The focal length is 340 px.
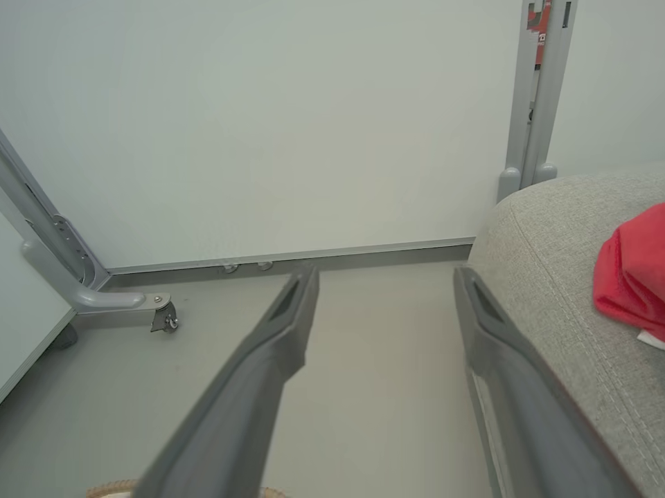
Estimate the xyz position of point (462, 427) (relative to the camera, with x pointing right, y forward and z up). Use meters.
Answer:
(0.197, 0.497, -0.273)

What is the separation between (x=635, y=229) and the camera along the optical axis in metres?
0.20

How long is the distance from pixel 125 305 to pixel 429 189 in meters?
0.68

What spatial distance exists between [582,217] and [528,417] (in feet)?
1.04

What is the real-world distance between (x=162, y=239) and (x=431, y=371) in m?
0.65

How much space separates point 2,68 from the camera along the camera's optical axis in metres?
0.62

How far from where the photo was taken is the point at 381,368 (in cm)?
60.7

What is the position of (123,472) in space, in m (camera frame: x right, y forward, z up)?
(-0.329, 0.564, -0.355)

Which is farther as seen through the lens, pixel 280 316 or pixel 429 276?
pixel 429 276

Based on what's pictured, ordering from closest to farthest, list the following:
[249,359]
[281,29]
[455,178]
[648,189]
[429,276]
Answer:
[249,359], [648,189], [281,29], [455,178], [429,276]

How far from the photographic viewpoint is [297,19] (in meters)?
0.52

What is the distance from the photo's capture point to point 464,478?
1.460 feet

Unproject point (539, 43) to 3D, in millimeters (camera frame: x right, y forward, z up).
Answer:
(332, 505, 333)

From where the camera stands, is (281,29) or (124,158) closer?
(281,29)

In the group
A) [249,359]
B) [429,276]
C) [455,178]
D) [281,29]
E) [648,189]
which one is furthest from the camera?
[429,276]

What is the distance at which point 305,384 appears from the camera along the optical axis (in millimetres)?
615

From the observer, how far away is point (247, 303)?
81.7 centimetres

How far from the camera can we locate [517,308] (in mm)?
293

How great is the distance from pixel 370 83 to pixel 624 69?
0.42 metres

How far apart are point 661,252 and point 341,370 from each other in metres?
0.53

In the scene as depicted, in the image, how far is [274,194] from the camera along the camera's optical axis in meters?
0.72

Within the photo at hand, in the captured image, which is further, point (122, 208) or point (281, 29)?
point (122, 208)

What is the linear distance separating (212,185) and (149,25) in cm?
28.3
